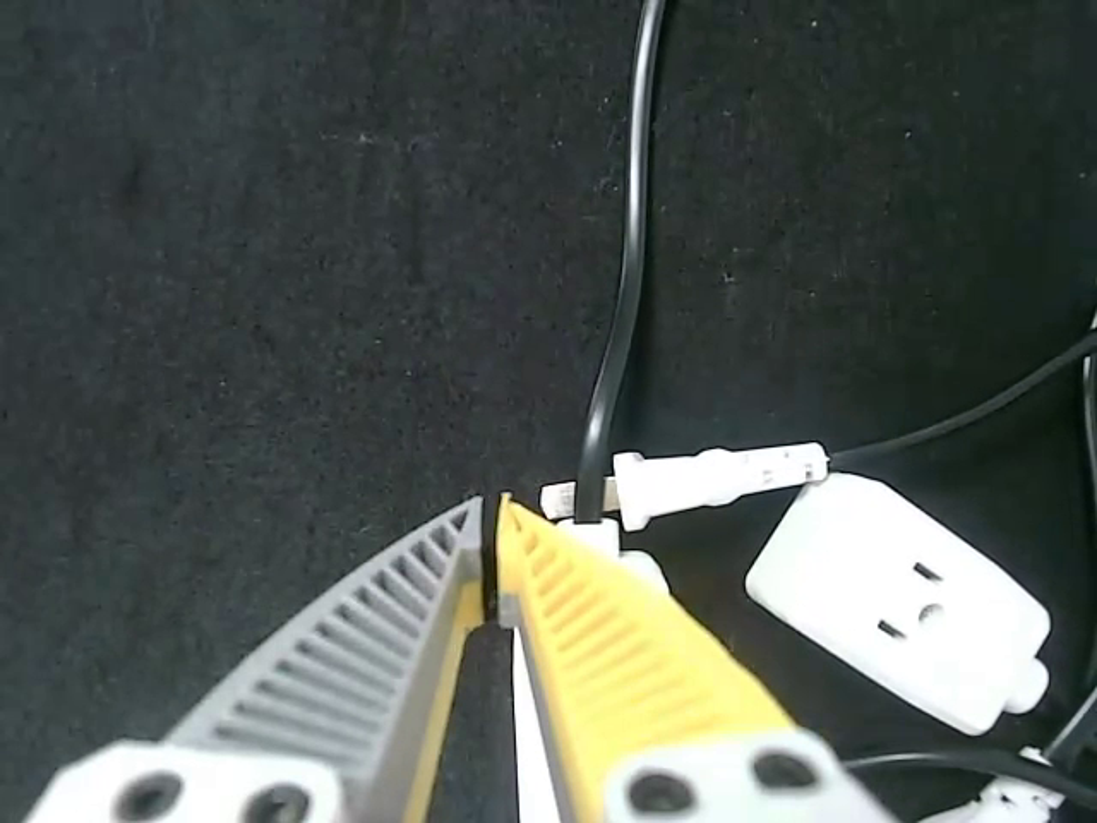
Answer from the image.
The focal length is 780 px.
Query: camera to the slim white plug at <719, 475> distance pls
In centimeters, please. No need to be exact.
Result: 14 cm
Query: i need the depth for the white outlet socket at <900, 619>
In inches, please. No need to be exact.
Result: 5 in
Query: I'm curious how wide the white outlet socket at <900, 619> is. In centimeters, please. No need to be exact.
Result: 3 cm
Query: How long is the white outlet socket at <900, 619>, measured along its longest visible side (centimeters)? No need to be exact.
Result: 6 cm
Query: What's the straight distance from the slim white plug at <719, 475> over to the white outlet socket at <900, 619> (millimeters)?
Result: 39 mm
